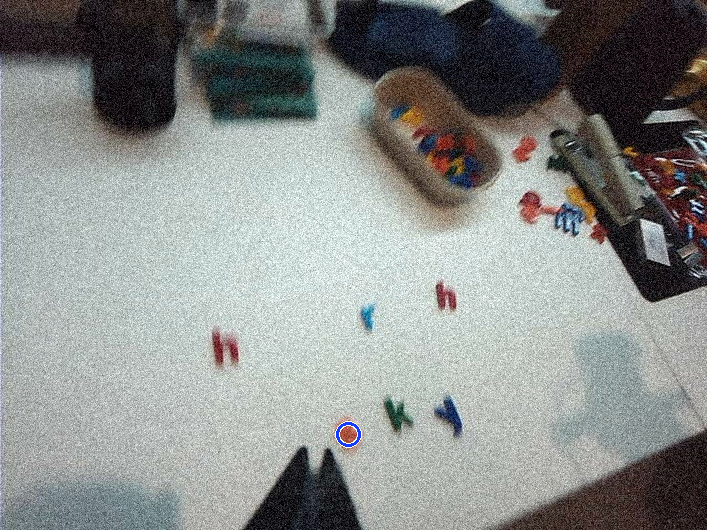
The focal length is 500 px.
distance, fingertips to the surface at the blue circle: 38.5 centimetres
